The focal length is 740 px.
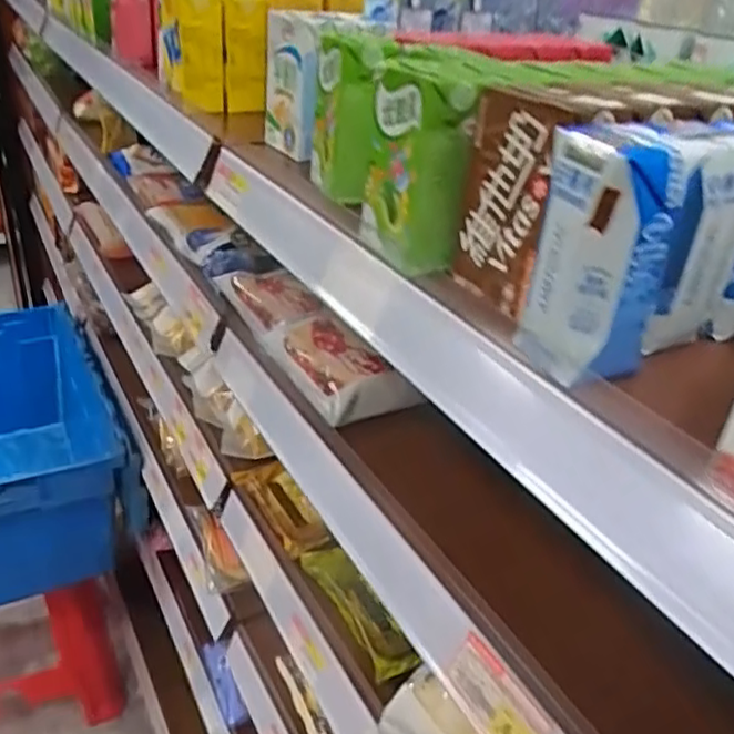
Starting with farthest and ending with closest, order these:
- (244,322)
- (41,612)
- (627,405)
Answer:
(41,612) > (244,322) > (627,405)

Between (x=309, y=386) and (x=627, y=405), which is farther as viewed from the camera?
(x=309, y=386)

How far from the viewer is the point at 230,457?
0.854 m

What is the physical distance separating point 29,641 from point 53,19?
1.421 m

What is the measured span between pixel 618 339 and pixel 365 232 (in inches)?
7.56

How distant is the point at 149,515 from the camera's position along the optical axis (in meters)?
1.386

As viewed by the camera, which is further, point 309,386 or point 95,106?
point 95,106

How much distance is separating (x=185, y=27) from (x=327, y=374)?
1.203 feet

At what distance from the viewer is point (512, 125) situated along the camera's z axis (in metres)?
0.354

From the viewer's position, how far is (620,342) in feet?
1.039

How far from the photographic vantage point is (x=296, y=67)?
0.587m

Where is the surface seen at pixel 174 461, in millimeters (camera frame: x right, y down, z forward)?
(-311, 153, 1202)

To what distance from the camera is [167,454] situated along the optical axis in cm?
121.9

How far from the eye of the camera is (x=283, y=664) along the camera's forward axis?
87.5cm

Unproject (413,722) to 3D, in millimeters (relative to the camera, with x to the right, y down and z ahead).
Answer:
(34, 261, 545)

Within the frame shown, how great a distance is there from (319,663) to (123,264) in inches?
37.89

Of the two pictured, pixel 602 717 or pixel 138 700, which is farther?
pixel 138 700

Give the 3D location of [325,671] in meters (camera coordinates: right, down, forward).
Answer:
(-0.036, 0.260, 0.635)

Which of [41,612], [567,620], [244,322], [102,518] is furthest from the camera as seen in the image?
[41,612]

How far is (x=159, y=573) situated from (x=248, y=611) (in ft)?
1.698

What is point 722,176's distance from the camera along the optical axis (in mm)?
316

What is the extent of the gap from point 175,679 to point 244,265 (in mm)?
1092

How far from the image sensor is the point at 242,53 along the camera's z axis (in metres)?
0.724
